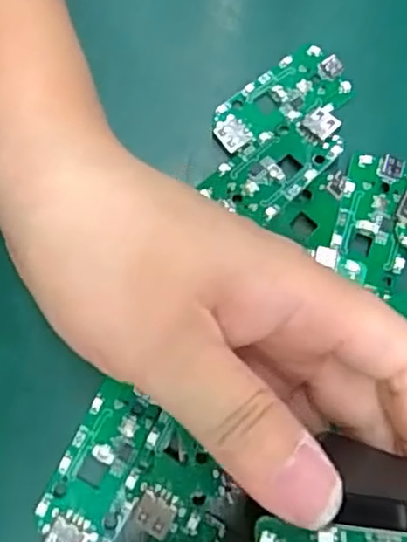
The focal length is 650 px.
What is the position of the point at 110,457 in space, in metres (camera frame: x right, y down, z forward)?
(-0.032, 0.063, 0.245)

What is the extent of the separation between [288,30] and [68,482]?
19.9 cm

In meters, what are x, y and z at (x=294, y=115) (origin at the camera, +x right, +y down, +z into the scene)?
(0.039, -0.067, 0.266)

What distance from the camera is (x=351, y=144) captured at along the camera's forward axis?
25.9 centimetres

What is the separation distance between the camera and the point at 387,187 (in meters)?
0.257

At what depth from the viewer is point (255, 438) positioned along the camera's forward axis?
0.502 feet

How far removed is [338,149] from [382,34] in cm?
6.5

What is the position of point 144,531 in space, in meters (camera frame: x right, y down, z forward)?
(-0.019, 0.085, 0.241)

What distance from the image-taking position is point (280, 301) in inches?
5.94

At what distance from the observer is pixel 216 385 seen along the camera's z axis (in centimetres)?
15.0

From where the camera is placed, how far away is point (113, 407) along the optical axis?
24.9 centimetres

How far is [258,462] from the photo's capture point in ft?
0.501

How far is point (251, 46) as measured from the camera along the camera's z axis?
27.0 centimetres

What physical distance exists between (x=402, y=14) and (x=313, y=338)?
0.611 ft

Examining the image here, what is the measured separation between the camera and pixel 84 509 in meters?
0.243

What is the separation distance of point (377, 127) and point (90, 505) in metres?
0.179
